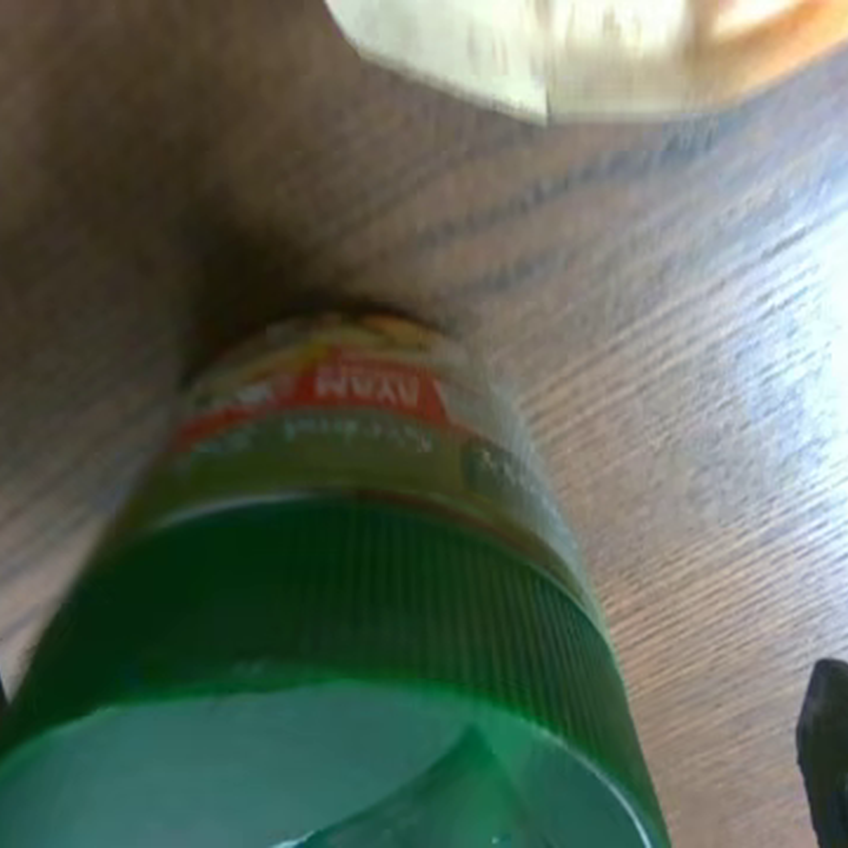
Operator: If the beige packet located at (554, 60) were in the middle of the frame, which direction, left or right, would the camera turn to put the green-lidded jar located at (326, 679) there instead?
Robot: left
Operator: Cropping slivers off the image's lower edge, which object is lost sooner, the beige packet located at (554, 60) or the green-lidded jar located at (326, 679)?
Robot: the green-lidded jar
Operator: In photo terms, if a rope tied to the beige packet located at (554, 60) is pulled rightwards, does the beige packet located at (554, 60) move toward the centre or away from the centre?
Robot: away from the centre
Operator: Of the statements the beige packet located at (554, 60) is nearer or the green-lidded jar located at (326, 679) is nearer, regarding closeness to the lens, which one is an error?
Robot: the beige packet is nearer
